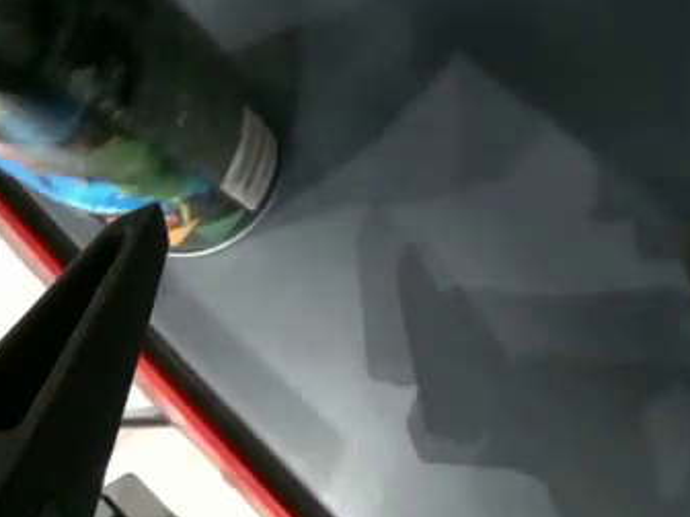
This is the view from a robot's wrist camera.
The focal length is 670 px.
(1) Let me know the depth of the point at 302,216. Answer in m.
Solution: approx. 0.244 metres
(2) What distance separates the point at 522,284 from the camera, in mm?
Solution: approx. 226 millimetres
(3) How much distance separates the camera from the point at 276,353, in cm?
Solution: approx. 23.6 centimetres
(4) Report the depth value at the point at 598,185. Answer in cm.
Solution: approx. 22.8 centimetres
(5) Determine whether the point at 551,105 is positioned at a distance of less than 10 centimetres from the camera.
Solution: nope
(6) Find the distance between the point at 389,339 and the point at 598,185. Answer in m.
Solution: approx. 0.090 metres
